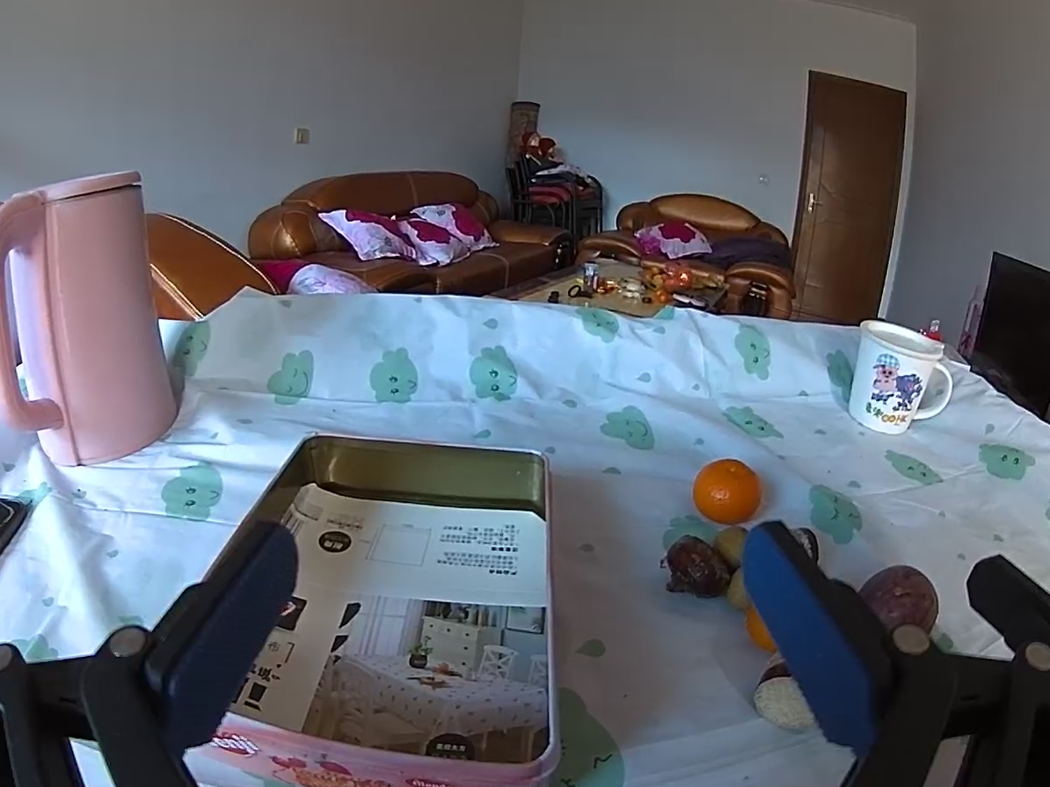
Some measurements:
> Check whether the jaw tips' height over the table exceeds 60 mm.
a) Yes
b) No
a)
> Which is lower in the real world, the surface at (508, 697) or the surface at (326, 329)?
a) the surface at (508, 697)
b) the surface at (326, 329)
a)
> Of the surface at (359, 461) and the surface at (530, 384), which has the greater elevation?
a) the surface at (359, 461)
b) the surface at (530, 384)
a)
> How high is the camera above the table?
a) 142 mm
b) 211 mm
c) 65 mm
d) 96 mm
b)
